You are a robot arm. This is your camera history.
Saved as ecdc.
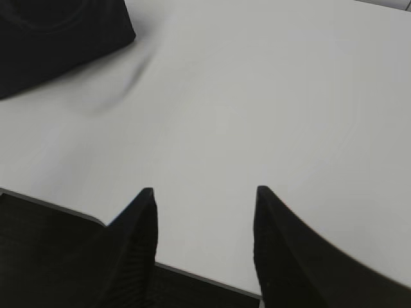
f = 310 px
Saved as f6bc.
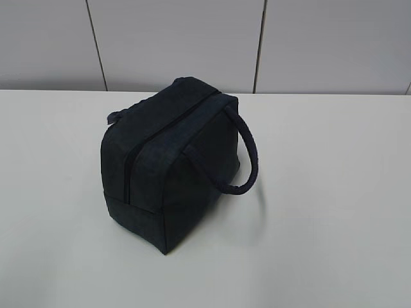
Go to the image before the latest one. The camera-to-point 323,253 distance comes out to 3.0 in.
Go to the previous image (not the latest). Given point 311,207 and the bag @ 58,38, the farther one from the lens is the bag @ 58,38.
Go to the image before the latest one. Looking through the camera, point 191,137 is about 15.9 in away.
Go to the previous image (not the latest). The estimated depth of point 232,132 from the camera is 16.2 in.
